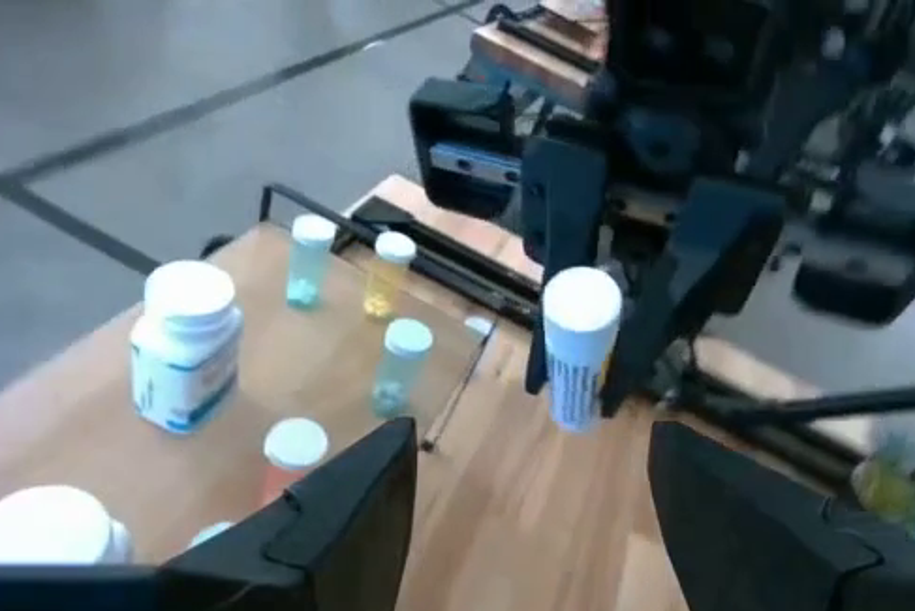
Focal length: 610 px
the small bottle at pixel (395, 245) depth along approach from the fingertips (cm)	31.0
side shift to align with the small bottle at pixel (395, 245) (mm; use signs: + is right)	-74
